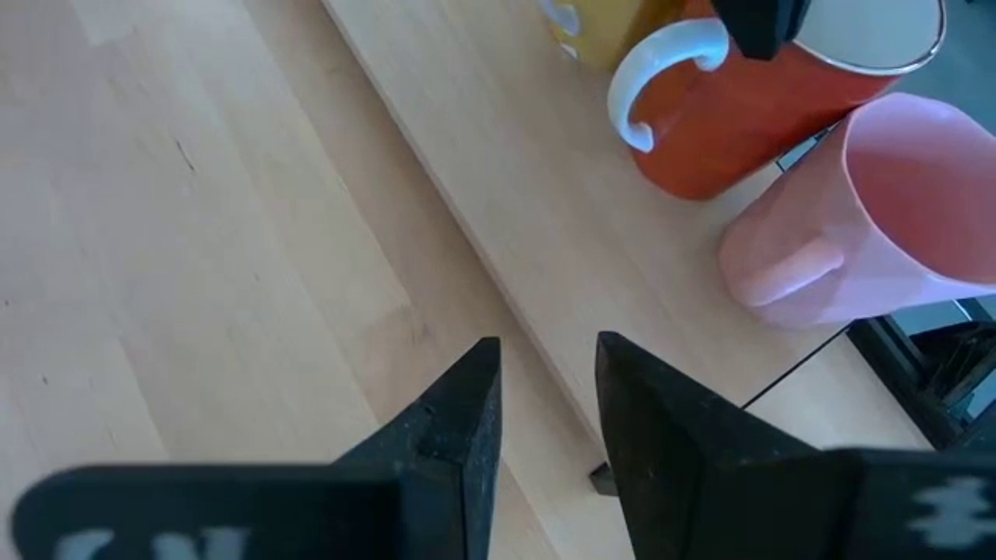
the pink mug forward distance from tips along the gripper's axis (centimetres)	8.9
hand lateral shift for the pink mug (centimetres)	12.9 to the right
